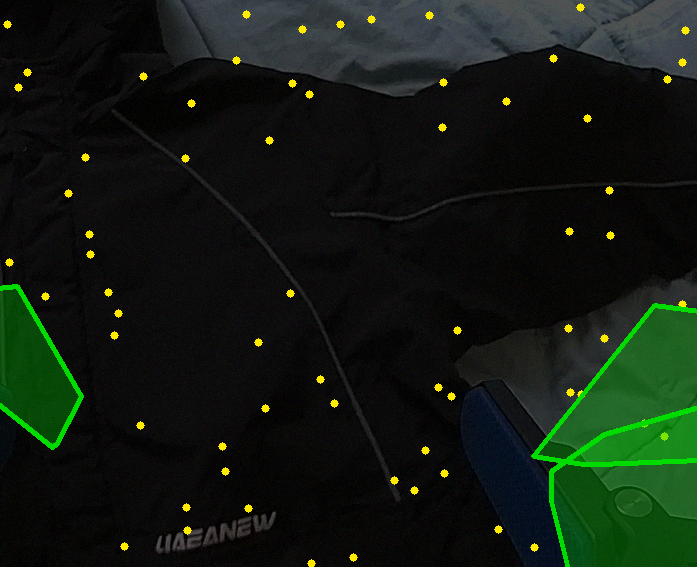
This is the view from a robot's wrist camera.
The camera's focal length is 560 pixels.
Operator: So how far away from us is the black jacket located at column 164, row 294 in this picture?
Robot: 352 millimetres
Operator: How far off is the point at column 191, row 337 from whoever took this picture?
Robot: 342 millimetres
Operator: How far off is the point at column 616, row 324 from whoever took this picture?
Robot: 417 millimetres
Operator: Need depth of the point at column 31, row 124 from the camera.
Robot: 364 millimetres
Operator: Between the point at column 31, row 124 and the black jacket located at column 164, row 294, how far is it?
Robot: 180 millimetres
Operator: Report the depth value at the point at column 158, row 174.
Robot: 385 millimetres
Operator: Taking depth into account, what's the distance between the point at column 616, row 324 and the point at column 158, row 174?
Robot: 384 millimetres
